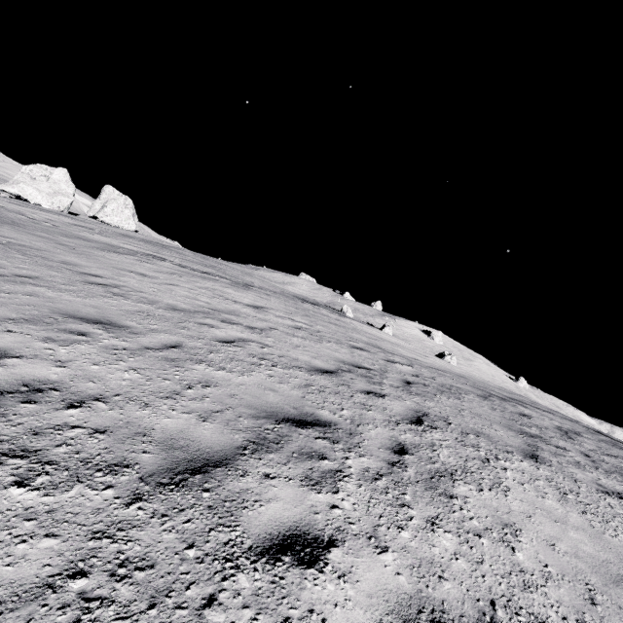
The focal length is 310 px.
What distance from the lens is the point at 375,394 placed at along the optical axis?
20.9ft

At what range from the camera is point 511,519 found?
3.60m

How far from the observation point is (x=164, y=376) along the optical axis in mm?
4445

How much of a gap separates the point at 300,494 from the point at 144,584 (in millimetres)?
1435

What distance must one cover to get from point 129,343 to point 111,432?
2.42 metres

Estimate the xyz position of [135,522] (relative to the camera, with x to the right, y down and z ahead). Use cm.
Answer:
(-127, 152, 225)

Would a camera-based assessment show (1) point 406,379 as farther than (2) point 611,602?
Yes

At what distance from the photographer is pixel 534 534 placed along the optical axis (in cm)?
346

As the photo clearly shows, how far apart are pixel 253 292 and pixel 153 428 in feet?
40.9

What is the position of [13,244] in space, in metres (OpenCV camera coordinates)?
(-8.96, -2.00, 9.35)

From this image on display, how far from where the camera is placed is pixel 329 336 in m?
11.1

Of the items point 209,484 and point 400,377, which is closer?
point 209,484

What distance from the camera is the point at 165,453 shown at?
3.00 metres

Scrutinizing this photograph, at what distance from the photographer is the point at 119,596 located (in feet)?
5.89

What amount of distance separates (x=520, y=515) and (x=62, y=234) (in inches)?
722

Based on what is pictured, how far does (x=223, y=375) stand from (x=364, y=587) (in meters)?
3.48

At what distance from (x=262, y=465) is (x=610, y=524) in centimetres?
479

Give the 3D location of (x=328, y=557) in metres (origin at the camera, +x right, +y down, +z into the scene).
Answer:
(0.13, 1.93, 2.44)

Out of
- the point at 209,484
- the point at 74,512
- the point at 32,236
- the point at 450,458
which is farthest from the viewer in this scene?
the point at 32,236

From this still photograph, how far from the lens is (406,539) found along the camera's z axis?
9.34 feet

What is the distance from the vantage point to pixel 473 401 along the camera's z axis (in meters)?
8.52

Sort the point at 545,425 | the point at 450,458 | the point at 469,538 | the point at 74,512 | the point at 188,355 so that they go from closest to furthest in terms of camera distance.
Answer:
the point at 74,512, the point at 469,538, the point at 450,458, the point at 188,355, the point at 545,425

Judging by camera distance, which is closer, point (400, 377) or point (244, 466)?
point (244, 466)
